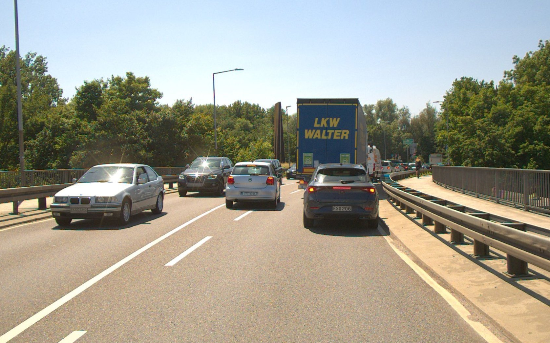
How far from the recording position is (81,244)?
951 cm

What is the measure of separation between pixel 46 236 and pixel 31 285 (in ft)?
14.3

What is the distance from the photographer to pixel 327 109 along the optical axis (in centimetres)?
2204

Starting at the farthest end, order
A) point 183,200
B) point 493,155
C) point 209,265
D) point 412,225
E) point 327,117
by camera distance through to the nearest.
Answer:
point 493,155 → point 327,117 → point 183,200 → point 412,225 → point 209,265

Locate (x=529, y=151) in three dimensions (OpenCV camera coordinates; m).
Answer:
(24.71, -1.82, 51.22)

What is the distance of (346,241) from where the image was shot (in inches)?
410

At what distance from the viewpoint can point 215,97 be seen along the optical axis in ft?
145

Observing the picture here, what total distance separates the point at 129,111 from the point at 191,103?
6.23m

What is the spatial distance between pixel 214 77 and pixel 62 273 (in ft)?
125

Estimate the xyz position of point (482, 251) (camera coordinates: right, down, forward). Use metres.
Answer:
(3.06, 1.13, 7.81)

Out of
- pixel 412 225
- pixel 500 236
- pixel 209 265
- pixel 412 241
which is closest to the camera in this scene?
pixel 500 236

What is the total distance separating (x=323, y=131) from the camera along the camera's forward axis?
22111mm

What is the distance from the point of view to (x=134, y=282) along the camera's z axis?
6660mm

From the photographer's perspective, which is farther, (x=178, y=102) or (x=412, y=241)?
(x=178, y=102)

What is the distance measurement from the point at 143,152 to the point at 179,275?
33.1 metres

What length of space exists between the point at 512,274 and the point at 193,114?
43.7 meters

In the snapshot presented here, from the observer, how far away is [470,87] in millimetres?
75630

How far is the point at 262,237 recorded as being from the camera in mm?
10644

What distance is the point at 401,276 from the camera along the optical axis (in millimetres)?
7112

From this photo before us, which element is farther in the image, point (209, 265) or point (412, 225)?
point (412, 225)

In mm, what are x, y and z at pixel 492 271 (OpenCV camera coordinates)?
(2766, 1213, 6745)

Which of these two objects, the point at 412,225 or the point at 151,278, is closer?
the point at 151,278

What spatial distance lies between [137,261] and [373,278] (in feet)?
11.5
